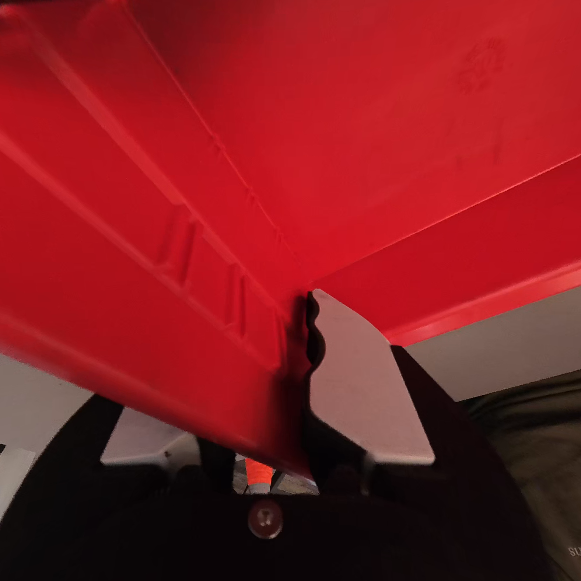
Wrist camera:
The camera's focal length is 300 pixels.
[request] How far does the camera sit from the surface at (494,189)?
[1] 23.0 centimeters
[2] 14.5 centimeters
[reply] 2
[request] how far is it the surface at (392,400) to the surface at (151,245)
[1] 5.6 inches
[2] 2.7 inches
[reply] 2
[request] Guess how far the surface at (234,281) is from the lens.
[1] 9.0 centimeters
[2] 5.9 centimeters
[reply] 1
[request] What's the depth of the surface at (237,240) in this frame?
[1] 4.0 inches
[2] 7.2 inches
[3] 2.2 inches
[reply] 1
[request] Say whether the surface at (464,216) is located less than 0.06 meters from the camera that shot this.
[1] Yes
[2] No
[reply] 2
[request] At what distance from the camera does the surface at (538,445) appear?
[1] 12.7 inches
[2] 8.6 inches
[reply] 1
